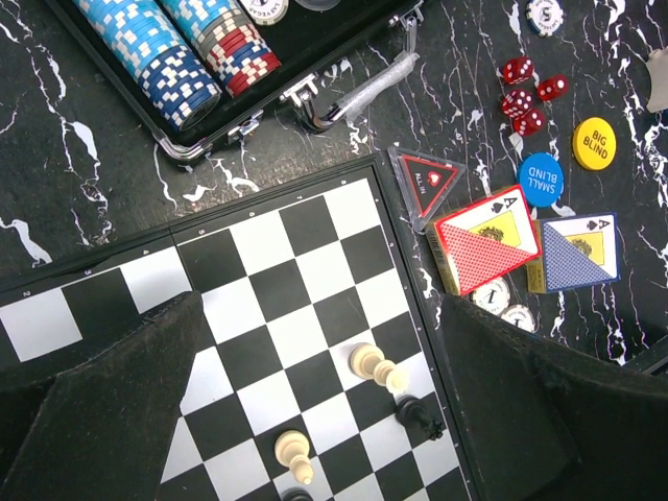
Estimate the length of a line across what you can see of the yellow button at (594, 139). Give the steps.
Actual size ~ 5.1 cm
Opposite edges: (594, 117), (594, 170)
Apparent size = 170 - 117 = 53 px
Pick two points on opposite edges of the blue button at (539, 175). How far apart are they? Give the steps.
Actual size ~ 4.9 cm
Opposite edges: (530, 156), (553, 203)
Apparent size = sqrt((553 - 530)**2 + (203 - 156)**2) = 52 px
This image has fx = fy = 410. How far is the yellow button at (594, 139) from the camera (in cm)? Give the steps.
Distance = focal length * actual size / apparent size = 410 * 5.1 / 53 = 39.5 cm
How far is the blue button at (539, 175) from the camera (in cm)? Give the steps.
Distance = focal length * actual size / apparent size = 410 * 4.9 / 52 = 38.6 cm
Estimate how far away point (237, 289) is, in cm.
27.8
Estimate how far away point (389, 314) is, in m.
0.314
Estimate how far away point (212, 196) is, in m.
0.292
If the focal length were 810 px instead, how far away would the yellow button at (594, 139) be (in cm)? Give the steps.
Distance = focal length * actual size / apparent size = 810 * 5.1 / 53 = 77.9 cm
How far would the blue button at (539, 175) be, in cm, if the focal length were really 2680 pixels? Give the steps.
Distance = focal length * actual size / apparent size = 2680 * 4.9 / 52 = 252.5 cm
